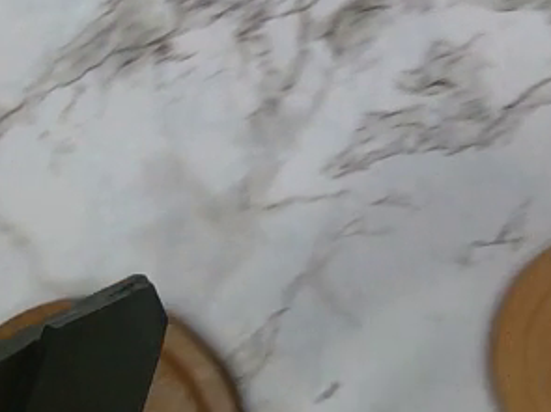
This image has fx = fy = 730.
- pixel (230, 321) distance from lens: 271 mm
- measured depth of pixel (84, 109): 288 mm
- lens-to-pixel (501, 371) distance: 246 mm
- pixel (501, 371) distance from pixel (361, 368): 50 mm
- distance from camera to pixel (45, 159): 289 mm
